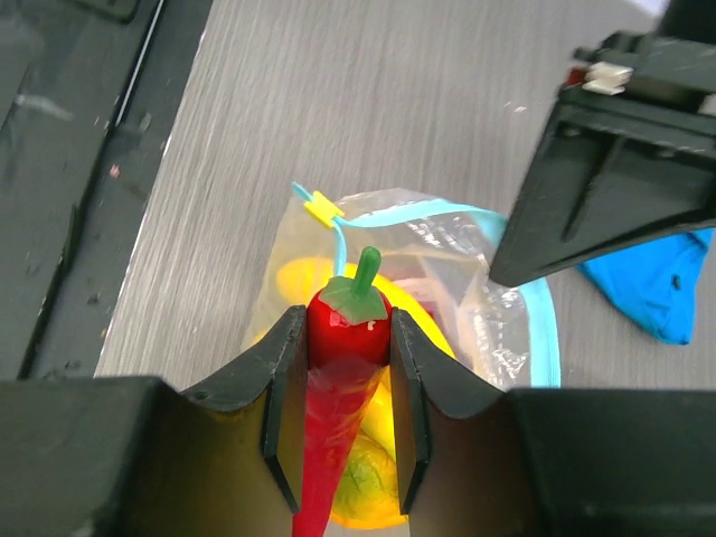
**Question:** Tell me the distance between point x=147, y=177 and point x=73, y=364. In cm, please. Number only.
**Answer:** 15.0

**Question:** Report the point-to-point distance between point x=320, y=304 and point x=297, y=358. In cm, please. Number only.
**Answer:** 2.6

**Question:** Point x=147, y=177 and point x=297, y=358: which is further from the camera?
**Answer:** point x=147, y=177

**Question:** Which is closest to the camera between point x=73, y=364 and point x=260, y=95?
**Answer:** point x=73, y=364

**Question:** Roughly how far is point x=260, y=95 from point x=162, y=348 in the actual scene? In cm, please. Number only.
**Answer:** 22.4

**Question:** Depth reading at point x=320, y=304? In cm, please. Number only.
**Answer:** 13.8

